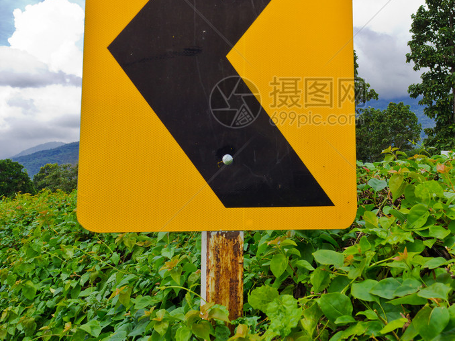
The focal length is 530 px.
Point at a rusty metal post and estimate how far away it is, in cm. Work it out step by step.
Location: (223, 270)
Endpoints: (221, 231), (230, 318)
Size in the image = √((230 − 221)² + (318 − 231)²) = 87 px
Real size ≈ 19.0 cm
Distance from the camera = focal length × real size / size in the image = 530 × 19.0 / 87 = 115.7 cm
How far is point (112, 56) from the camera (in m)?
1.162
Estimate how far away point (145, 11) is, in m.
1.184
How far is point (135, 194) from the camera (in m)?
1.129
